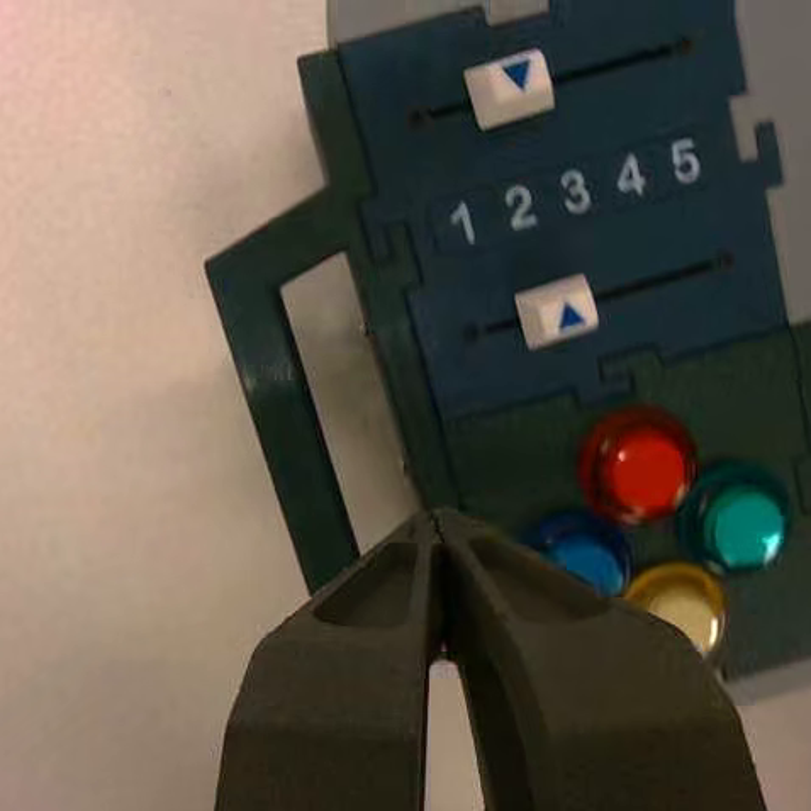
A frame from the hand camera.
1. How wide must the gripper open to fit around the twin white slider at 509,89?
1.9 centimeters.
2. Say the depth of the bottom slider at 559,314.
17.8 centimeters.
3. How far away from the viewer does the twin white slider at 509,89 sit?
16.8 centimeters.
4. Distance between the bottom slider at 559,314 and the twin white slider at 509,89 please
5.3 centimeters.
